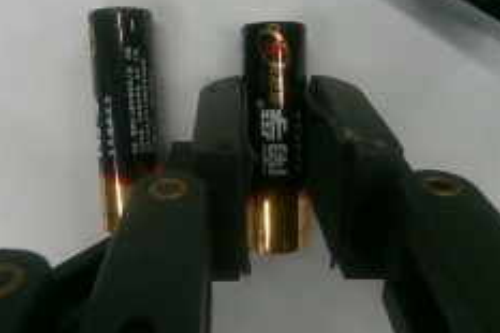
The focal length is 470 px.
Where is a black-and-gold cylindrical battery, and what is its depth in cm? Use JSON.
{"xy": [121, 24], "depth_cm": 9.9}
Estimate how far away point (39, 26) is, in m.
0.113
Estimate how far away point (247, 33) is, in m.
0.088
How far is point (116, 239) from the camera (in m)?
0.062
